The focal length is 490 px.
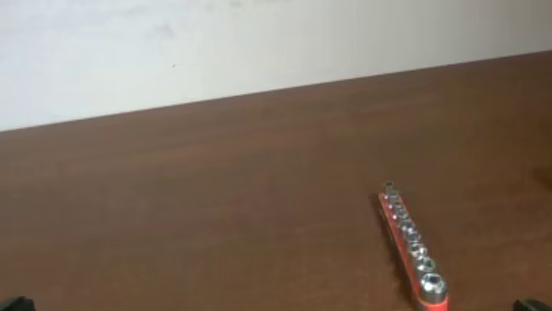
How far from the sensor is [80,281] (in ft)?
1.19

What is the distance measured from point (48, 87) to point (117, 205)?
0.25 metres

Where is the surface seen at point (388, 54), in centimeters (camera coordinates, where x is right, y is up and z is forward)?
(14.3, 12.9, 61.8)

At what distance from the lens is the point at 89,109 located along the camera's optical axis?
0.62 metres

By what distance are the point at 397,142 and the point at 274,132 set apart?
0.13 m

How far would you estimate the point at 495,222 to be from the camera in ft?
1.19

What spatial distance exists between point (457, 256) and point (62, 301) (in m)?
0.28

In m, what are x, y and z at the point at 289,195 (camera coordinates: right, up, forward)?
(0.012, -0.034, 0.427)

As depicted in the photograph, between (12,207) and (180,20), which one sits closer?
(12,207)

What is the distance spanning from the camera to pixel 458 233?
0.36 metres

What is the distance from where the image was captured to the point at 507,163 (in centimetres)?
42.6

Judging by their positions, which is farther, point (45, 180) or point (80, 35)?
point (80, 35)

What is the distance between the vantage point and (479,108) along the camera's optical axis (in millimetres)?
520

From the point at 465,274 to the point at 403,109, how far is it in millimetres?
251

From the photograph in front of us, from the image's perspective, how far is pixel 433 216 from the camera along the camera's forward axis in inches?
14.91

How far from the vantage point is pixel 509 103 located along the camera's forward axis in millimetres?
518

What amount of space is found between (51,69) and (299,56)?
1.012ft

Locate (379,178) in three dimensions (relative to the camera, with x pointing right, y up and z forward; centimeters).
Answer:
(9.1, -2.0, 43.0)

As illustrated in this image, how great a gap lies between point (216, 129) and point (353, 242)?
0.25 metres

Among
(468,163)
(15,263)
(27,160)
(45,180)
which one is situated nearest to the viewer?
(15,263)

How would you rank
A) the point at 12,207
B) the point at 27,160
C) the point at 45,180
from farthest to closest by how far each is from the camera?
the point at 27,160 > the point at 45,180 > the point at 12,207

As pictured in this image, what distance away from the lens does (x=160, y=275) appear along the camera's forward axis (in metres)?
0.36

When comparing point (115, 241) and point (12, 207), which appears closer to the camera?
point (115, 241)
